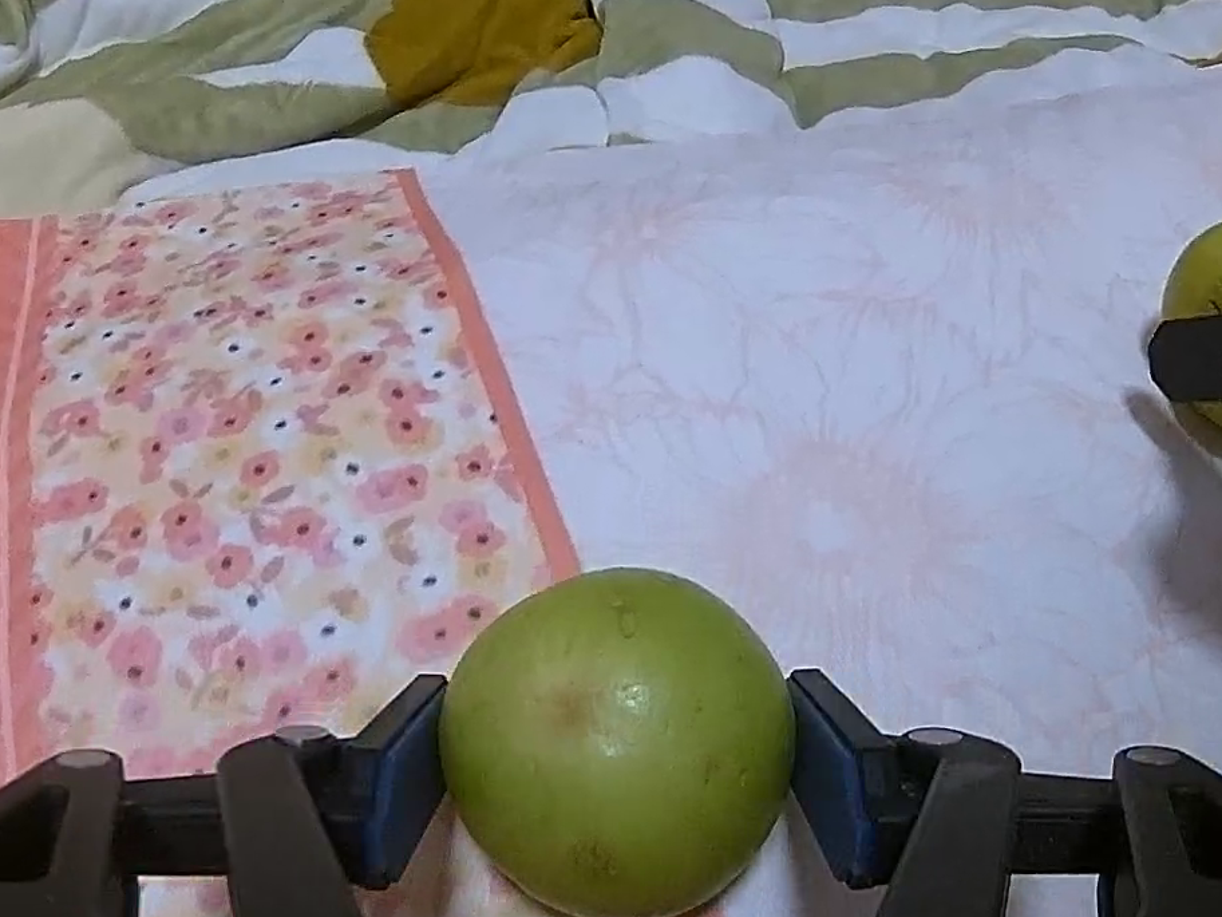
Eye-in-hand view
I'm curious how wide the round green apple seen at (615, 723) is.
(A) 6 millimetres (B) 12 millimetres (C) 23 millimetres (D) 46 millimetres
Answer: D
